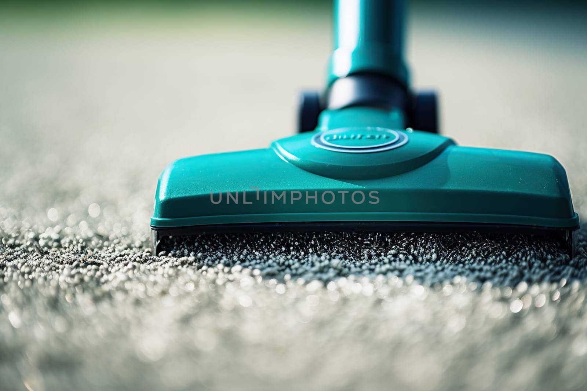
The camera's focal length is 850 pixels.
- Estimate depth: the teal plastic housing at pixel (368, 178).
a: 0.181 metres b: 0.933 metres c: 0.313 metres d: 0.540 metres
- d: 0.540 metres
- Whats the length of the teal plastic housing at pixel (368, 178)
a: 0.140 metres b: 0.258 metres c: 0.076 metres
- b: 0.258 metres
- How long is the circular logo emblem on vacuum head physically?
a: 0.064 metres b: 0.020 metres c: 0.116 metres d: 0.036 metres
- a: 0.064 metres
